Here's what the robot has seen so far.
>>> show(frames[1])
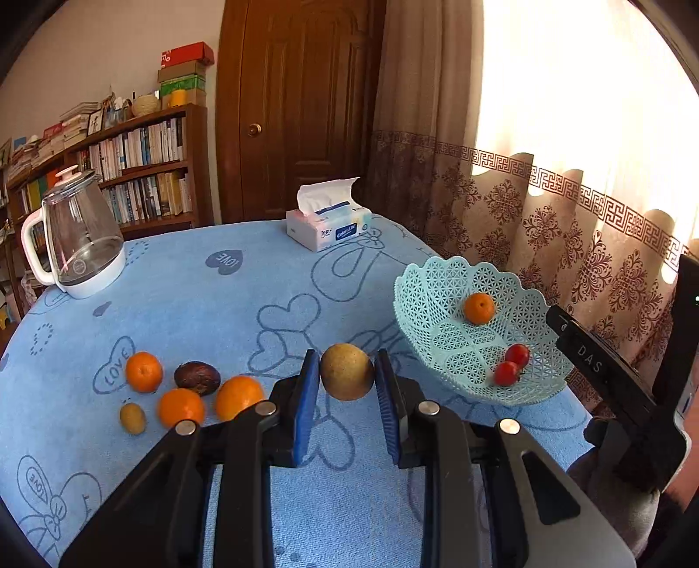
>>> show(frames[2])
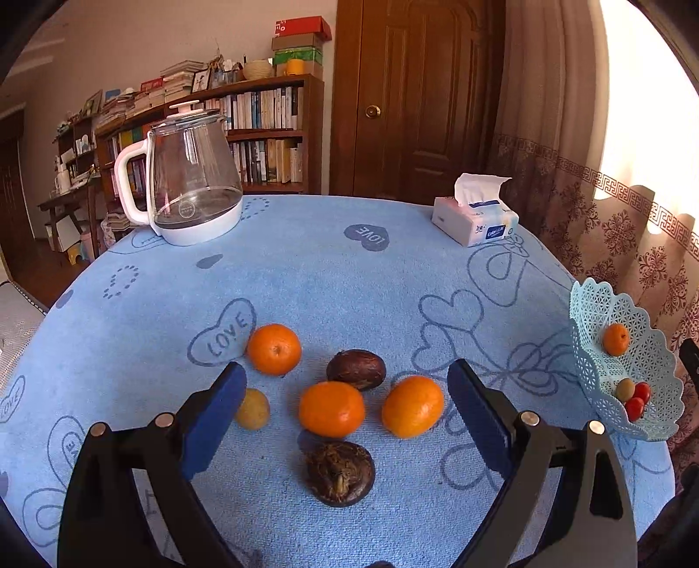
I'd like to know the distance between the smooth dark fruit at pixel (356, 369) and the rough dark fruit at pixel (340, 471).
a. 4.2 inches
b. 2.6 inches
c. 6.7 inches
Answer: b. 2.6 inches
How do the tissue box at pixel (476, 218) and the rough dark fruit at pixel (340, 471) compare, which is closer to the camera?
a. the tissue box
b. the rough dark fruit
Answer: b. the rough dark fruit
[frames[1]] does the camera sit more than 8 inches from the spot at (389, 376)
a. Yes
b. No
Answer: b. No
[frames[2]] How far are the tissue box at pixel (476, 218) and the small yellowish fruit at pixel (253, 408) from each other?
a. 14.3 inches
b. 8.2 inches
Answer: a. 14.3 inches
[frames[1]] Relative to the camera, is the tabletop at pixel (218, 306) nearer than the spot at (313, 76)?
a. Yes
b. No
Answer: a. Yes
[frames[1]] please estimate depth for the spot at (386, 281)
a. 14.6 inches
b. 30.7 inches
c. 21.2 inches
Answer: a. 14.6 inches
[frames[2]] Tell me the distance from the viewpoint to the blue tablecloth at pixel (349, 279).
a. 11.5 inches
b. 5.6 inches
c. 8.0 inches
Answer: a. 11.5 inches
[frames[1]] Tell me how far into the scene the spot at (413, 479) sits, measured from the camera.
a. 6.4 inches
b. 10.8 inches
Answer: a. 6.4 inches
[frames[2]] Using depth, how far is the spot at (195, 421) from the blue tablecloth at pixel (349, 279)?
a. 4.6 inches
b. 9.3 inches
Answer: b. 9.3 inches
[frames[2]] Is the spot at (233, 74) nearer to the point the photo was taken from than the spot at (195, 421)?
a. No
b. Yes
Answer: a. No
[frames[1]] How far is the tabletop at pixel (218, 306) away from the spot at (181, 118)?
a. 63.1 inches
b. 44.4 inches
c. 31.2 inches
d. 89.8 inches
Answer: b. 44.4 inches
